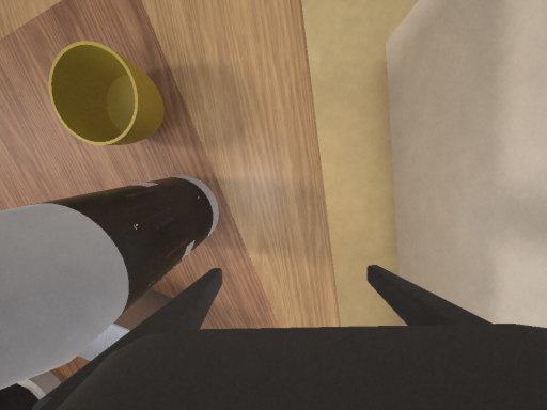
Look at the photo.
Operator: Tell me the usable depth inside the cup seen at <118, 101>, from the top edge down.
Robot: 41 mm
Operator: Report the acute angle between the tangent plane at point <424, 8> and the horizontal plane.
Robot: 90 deg
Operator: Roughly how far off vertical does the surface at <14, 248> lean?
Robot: 27 deg
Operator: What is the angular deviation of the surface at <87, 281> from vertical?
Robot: 1 deg
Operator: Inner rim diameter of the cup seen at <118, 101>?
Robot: 63 mm
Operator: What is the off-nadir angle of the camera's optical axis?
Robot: 15 deg
